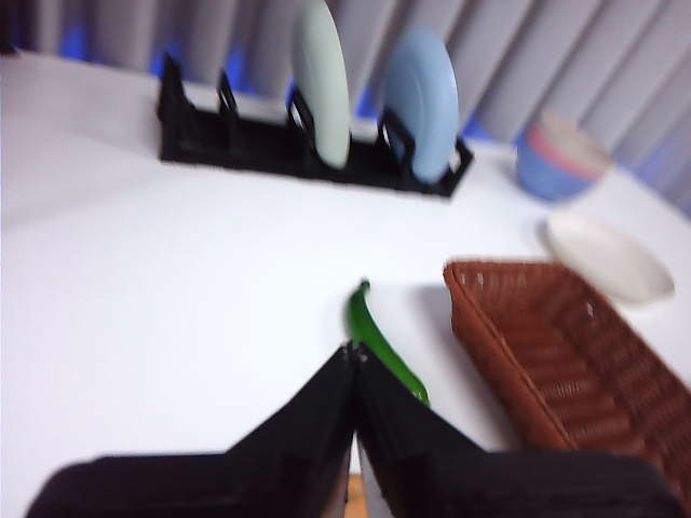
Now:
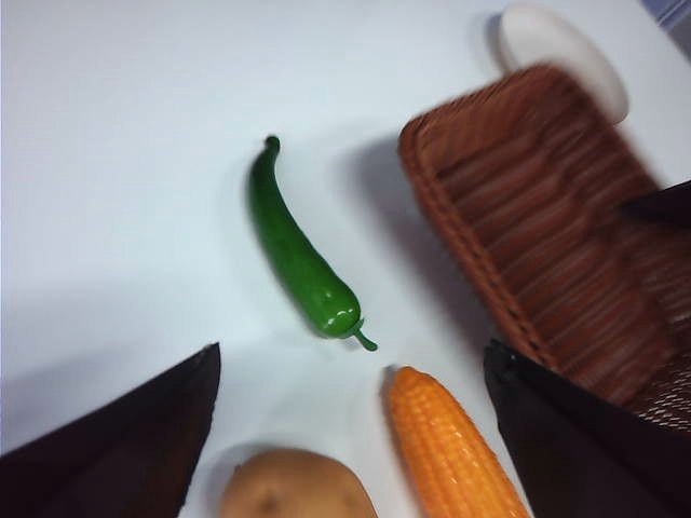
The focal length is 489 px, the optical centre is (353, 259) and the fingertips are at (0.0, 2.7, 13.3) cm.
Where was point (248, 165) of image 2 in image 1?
[348, 296]
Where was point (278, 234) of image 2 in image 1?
[366, 337]
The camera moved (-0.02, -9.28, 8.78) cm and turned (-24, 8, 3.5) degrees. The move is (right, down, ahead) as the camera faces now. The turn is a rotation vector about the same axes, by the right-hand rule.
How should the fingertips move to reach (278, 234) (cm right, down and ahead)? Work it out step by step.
Match in image 1: (366, 337)
Lens distortion: small
Corrected for the turn = (366, 337) rotated by (24, -8, -3.5) degrees = (294, 129)
Parallax in y = 129 - 234 = -105 px
Pixels from centre = 129 - 259 = -130 px
Depth = (focal length * move down - pixels from centre * move ahead) / parallax = (489 * (-9.28) - (-130) * 8.78) / (-105) = (-4537.92 - (-1141.4)) / (-105) = -3396.52 / (-105) = 32.3 cm
Right of the camera = (x - centre x) * depth / focal length = (278 - 353) * 32.3 / 489 = -5.0 cm
Down from the camera = (y - centre y) * depth / focal length = (234 - 259) * 32.3 / 489 = -1.7 cm
From the fingertips = (right, down, depth) - fingertips = (-5.0, -1.7, 32.3) - (0.0, 2.7, 13.3) = (-5.0, -4.4, 19.0) cm
If I closed now, would that point be between the fingertips? no
